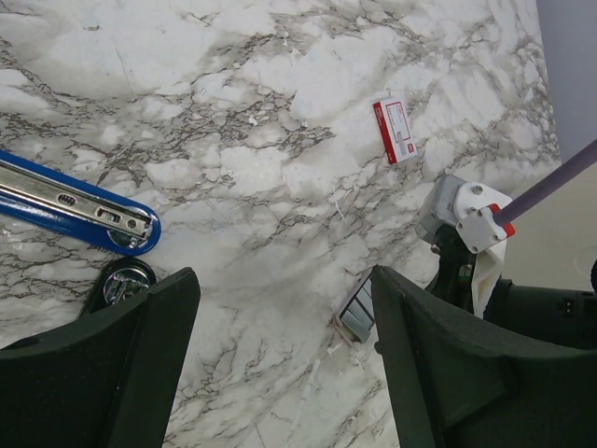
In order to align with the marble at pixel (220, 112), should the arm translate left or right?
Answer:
Left
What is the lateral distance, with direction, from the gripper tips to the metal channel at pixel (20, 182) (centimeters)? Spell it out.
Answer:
Left: fifteen centimetres
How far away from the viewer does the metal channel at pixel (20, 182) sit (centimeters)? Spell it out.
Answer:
Twenty centimetres
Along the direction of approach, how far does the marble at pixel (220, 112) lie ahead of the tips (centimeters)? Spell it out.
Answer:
Eighteen centimetres
